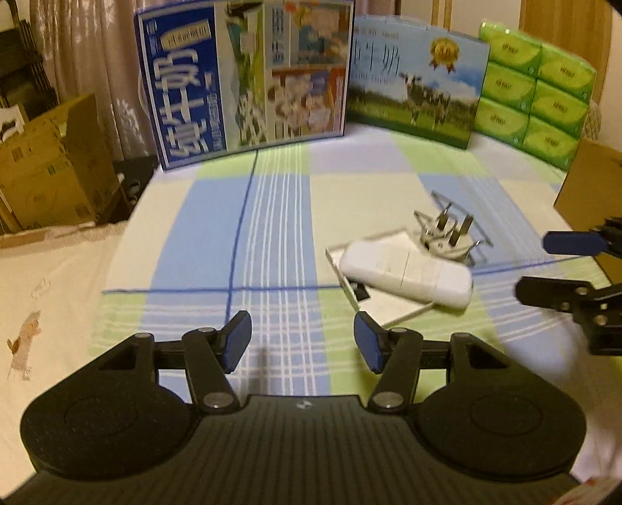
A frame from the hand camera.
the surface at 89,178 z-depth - 75.2 cm
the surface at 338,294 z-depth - 22.9 cm
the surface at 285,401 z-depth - 6.1 cm
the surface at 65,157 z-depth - 61.8 cm
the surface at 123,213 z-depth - 99.9 cm
